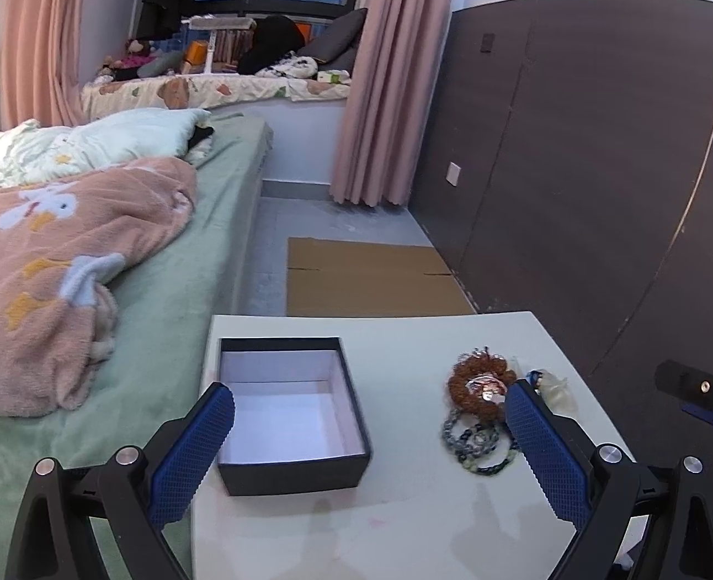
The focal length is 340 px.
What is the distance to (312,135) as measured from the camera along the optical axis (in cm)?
164.9

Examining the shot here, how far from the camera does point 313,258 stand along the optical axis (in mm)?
1366

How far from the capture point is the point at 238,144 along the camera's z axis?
101.9 centimetres

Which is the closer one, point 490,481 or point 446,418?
point 490,481

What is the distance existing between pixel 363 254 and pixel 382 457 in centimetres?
121.3

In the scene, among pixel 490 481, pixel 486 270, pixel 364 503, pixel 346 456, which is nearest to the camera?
pixel 346 456

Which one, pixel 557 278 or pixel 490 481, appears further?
pixel 557 278

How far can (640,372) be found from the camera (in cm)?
53.9

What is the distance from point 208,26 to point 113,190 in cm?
150.5

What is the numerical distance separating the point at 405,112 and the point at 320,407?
5.326 ft

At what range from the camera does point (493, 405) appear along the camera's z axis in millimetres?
297

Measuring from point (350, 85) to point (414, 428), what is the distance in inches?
62.89

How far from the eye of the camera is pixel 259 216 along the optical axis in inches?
63.32

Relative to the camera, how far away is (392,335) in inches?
15.72

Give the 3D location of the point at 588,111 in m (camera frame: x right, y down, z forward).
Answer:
(0.625, -0.487, 0.670)

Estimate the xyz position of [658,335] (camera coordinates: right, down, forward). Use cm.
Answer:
(63.9, 9.8, 50.4)

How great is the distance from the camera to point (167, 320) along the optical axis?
355mm

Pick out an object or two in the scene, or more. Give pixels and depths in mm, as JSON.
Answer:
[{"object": "black box", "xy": [291, 416], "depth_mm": 285}]
